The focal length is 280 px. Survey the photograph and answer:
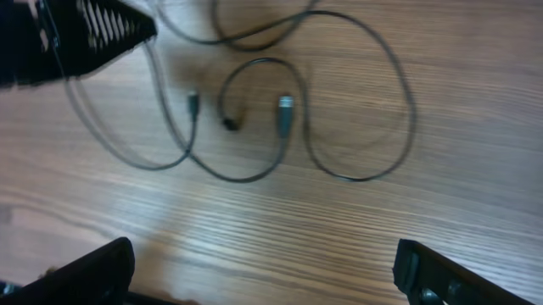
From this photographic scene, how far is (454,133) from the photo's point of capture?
0.297 metres

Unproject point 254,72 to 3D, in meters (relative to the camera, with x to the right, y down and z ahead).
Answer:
(-0.017, -0.095, 0.330)

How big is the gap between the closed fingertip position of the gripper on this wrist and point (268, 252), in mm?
315

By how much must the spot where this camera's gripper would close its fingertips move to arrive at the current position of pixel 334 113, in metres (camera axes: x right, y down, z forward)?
(0.077, -0.079, 0.227)

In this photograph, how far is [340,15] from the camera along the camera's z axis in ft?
0.964

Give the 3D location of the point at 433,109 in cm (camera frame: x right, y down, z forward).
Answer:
(17.9, -4.6, 29.6)

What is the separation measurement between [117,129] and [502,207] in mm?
498

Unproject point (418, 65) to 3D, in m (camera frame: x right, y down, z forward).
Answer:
(0.158, -0.091, 0.289)

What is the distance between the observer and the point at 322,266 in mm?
376

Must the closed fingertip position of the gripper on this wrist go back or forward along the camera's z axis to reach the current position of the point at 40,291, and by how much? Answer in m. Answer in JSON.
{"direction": "back", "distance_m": 0.036}

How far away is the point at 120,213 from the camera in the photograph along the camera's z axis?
17.16 inches

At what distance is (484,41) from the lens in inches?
10.64

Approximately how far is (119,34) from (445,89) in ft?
1.016

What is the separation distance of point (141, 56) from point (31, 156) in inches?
10.81

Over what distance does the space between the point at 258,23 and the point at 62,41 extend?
0.205 metres

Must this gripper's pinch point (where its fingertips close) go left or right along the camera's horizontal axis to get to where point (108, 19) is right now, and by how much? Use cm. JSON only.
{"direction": "left", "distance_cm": 11.2}

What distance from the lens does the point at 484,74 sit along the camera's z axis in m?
0.277

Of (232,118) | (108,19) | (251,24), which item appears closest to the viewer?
(108,19)

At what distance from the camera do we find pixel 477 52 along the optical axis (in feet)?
0.899

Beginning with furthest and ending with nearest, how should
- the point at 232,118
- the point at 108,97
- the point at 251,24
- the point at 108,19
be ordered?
the point at 108,97 > the point at 232,118 > the point at 251,24 > the point at 108,19

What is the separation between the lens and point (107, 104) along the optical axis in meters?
0.390

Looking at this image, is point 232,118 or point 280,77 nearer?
point 280,77

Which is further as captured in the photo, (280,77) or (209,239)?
(209,239)

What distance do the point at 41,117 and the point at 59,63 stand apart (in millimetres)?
335

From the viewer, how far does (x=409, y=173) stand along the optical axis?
12.54 inches

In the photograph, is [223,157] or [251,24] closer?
[251,24]

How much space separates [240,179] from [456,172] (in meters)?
0.258
